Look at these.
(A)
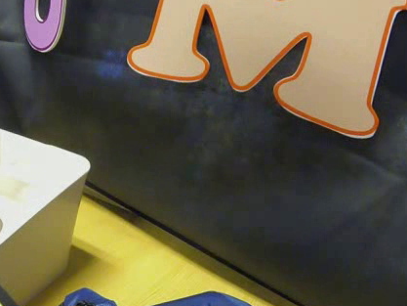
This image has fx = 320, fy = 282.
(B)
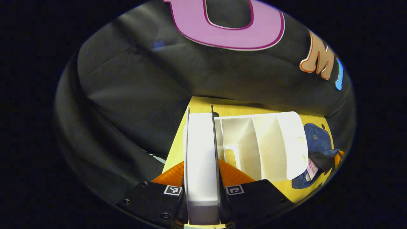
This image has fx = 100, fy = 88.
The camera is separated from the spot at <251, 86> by thirty-two centimetres.
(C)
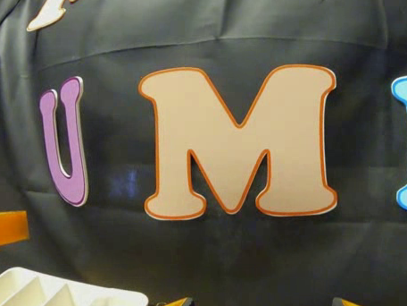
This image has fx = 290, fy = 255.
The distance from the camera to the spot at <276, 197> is forty-six centimetres.
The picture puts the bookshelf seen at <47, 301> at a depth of thirty-eight centimetres.
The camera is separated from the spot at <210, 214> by fifty centimetres.
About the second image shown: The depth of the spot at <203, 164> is ten centimetres.
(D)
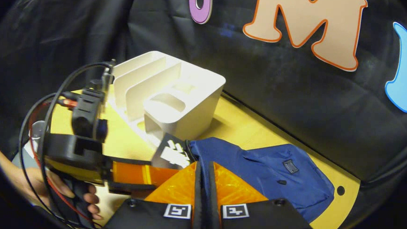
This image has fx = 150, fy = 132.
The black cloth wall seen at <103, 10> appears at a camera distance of fifty-three centimetres.
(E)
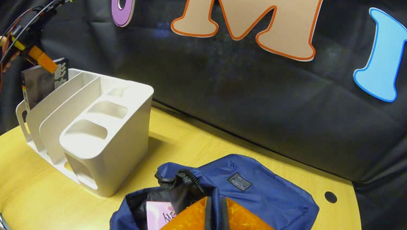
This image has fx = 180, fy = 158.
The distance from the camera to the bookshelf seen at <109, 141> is twenty-four centimetres.
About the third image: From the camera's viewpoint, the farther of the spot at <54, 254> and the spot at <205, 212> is the spot at <54, 254>.
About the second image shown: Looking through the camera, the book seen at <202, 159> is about eleven centimetres away.
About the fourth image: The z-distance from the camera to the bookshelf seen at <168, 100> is thirty-four centimetres.
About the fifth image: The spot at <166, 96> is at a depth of fifty-seven centimetres.
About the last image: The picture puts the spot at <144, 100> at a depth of thirty-four centimetres.
